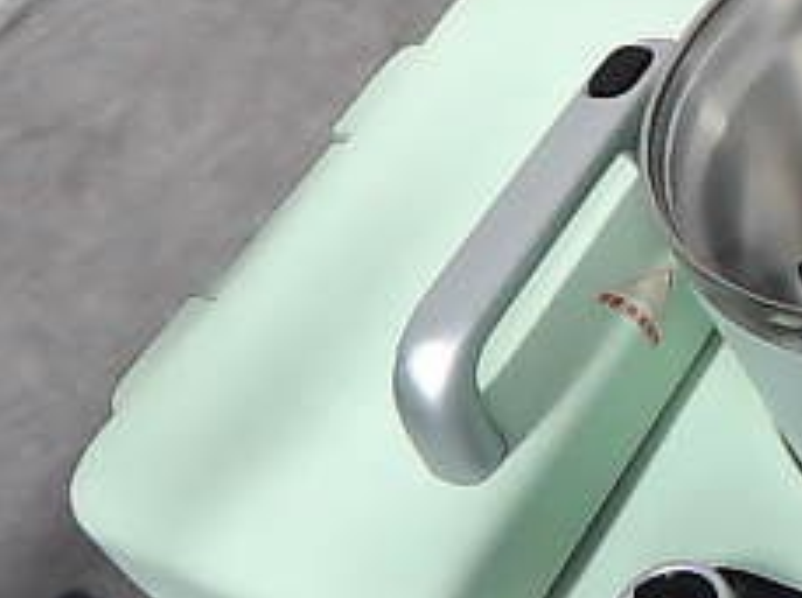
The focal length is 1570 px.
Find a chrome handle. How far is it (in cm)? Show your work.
Pixel: (457, 438)
Opposite edges: (424, 464), (579, 92)
Apparent size = sqrt((579 - 424)^2 + (464 - 92)^2) = 403 px
Physical size: about 11.1 cm
Distance = focal length * physical size / apparent size = 1570 * 11.1 / 403 = 43.2 cm
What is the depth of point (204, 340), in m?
0.50
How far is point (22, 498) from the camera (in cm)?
62.5
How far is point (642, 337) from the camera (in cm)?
43.6
